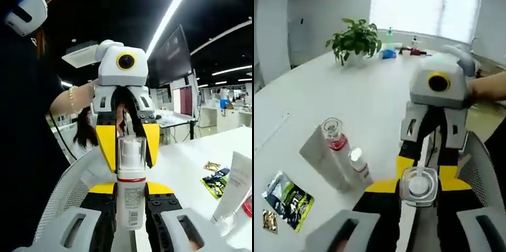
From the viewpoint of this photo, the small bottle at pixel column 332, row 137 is 0.25 meters away.
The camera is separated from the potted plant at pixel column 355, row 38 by 0.76 meters.
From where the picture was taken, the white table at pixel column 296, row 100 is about 0.61 meters away.
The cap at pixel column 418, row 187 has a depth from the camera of 0.09 meters.
